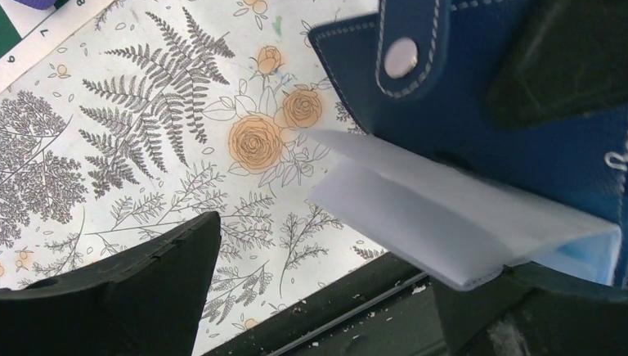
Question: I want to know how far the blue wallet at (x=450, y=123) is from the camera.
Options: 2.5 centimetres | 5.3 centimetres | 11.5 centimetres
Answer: 11.5 centimetres

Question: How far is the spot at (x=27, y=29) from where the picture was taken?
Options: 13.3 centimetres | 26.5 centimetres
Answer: 26.5 centimetres

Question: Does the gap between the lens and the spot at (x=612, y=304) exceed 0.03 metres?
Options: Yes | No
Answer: Yes

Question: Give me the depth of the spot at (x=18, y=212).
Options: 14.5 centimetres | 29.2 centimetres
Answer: 29.2 centimetres

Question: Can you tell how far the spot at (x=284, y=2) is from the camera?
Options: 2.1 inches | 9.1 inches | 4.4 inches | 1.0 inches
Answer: 9.1 inches

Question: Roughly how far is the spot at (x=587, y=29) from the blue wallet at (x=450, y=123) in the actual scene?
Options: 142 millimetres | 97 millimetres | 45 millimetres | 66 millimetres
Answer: 45 millimetres

